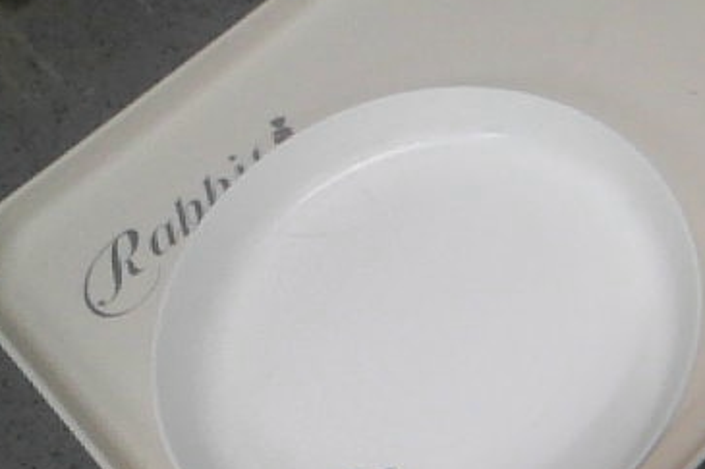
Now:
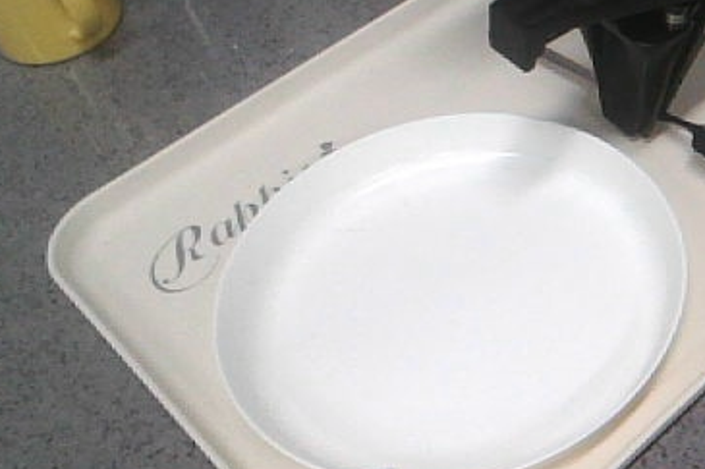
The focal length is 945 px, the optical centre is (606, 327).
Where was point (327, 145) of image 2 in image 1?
[280, 122]
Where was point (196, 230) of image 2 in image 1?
[133, 236]
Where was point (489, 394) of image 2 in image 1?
[474, 445]
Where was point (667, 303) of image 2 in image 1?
[678, 332]
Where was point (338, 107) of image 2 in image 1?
[290, 68]
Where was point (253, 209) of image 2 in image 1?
[198, 208]
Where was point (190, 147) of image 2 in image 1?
[120, 128]
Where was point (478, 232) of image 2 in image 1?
[456, 235]
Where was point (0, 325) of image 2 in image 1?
out of view
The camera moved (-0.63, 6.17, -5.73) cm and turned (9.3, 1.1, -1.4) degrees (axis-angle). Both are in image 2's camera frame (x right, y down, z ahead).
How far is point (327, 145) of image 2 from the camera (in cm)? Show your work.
Same point in image 1: (280, 122)
Lens distortion: small
Corrected for the turn = (280, 122) rotated by (-9.3, -1.1, 1.4) degrees = (270, 270)
Shift in y = 270 − 145 = 125 px
Pixels from centre = 270 − 327 = -57 px
Depth = (focal length × move down − pixels from centre × move ahead) ÷ shift = (945 × 6.17 − (-57) × (-5.73)) ÷ 125 = (5830.65 − 326.61) ÷ 125 = 5504.04 ÷ 125 = 44.0 cm
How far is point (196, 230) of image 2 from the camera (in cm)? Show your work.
Same point in image 1: (133, 236)
Lens distortion: small
Corrected for the turn = (133, 236) rotated by (-9.3, -1.1, 1.4) degrees = (112, 378)
Shift in y = 378 − 230 = 148 px
Pixels from centre = 378 − 327 = 51 px
Depth = (focal length × move down − pixels from centre × move ahead) ÷ shift = (945 × 6.17 − 51 × (-5.73)) ÷ 148 = (5830.65 − (-292.23)) ÷ 148 = 6122.88 ÷ 148 = 41.4 cm
